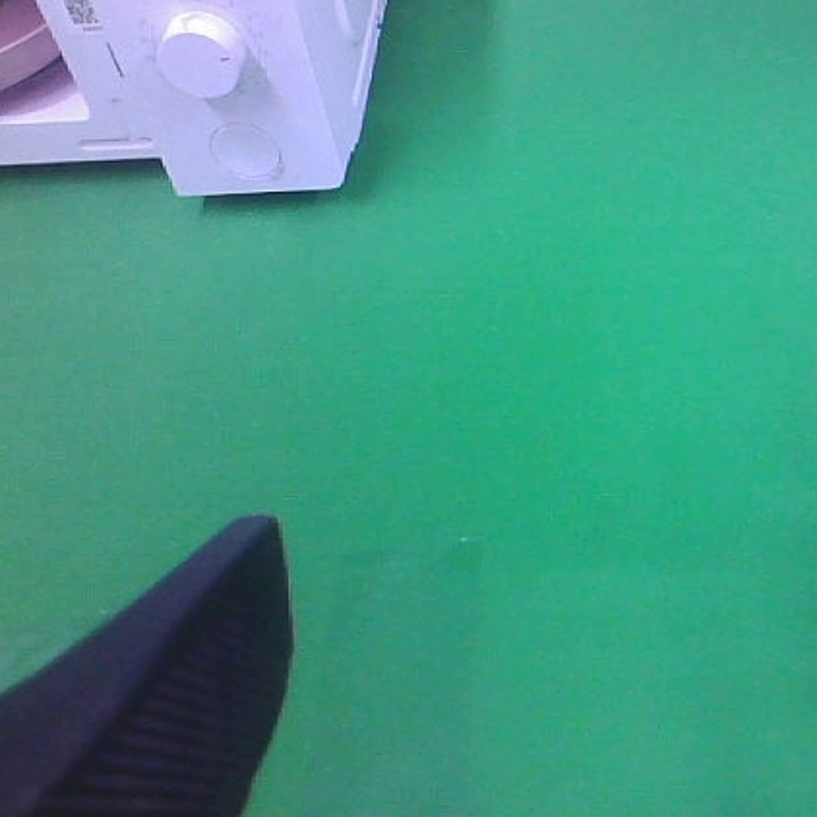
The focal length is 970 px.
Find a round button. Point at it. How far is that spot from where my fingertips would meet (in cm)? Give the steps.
Where the fingertips would meet: at (549, 569), depth ≈ 12.0 cm
Round button: at (204, 51), depth ≈ 43.9 cm
Ahead = object depth − fingertip depth = 43.9 − 12.0 = 31.9 cm
Right of the fingertips ≈ -15.5 cm
Down from the fingertips ≈ -15.1 cm
Straight-line distance = √(ahead² + right² + down²) = √(31.9² + (-15.5)² + (-15.1)²) = 38.5 cm
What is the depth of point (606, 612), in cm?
37.6
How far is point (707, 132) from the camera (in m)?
0.564
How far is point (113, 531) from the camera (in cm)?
41.1
